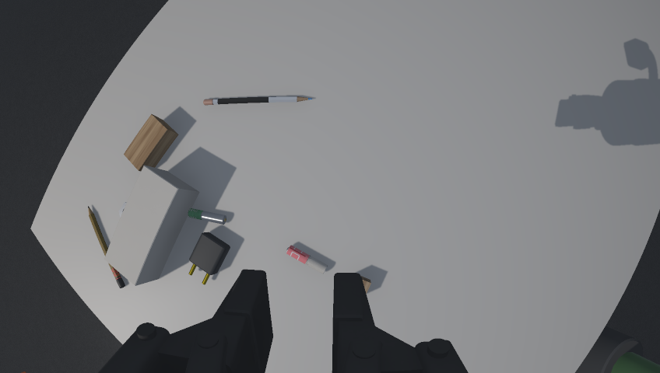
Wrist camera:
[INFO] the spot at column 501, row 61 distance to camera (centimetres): 34.9
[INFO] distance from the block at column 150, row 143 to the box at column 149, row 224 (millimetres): 96
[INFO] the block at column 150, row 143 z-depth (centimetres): 34.3
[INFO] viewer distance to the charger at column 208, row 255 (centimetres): 33.5
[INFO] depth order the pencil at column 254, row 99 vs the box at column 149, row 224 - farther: pencil
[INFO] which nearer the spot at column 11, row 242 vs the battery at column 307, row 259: battery at column 307, row 259
